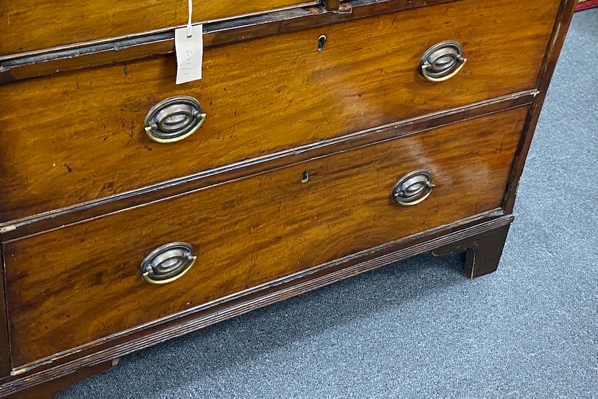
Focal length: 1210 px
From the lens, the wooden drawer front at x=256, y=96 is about 1.62m away.
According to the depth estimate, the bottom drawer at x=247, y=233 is 1.74m from the camera.
